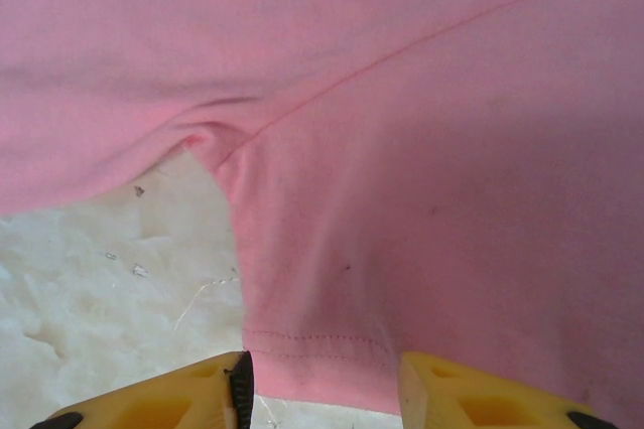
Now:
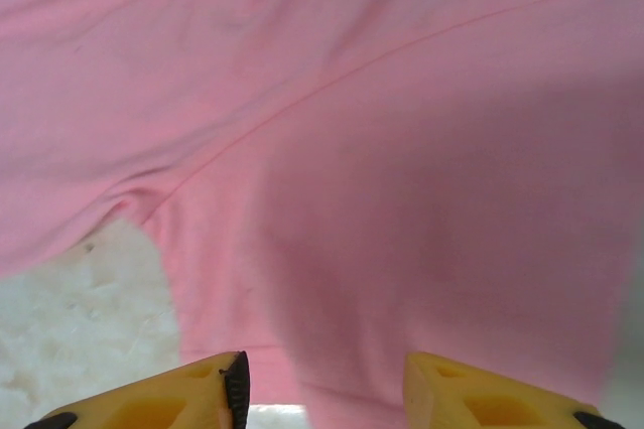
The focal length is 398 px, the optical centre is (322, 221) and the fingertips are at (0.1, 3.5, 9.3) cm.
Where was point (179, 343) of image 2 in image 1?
[242, 319]
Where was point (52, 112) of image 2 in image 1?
[112, 15]
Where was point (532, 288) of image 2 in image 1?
out of view
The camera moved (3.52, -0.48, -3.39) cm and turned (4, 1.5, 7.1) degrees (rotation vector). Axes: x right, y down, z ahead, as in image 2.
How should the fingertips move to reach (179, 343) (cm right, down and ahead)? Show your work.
In image 1: (242, 319)
Lens distortion: small
Corrected for the turn = (242, 319) rotated by (-4, -1.5, -7.1) degrees = (244, 360)
Parallax in x = 244 - 179 = 65 px
Pixels from centre = 244 - 322 = -78 px
Depth = (focal length · move right - pixels from centre · move ahead) / parallax = (398 · 3.52 - (-78) · (-3.39)) / 65 = (1400.96 - 264.42) / 65 = 1136.54 / 65 = 17.5 cm
Right of the camera = (x - centre x) · depth / focal length = (179 - 322) · 17.5 / 398 = -6.3 cm
Down from the camera = (y - centre y) · depth / focal length = (343 - 221) · 17.5 / 398 = 5.4 cm
From the fingertips = (right, down, depth) - fingertips = (-6.3, 5.4, 17.5) - (0.1, 3.5, 9.3) = (-6.4, 1.9, 8.2) cm
If I closed now, would that point be between the fingertips? no
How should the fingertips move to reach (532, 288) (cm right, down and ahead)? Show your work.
In image 1: out of view, so can't triangulate
Depth ≈ 13.1 cm
Right of the camera = (x - centre x) · depth / focal length = (532 - 322) · 13.1 / 398 = 6.9 cm
Down from the camera = (y - centre y) · depth / focal length = (288 - 221) · 13.1 / 398 = 2.2 cm
From the fingertips = (right, down, depth) - fingertips = (6.9, 2.2, 13.1) - (0.1, 3.5, 9.3) = (6.8, -1.3, 3.8) cm
If I closed now, would that point be between the fingertips? no
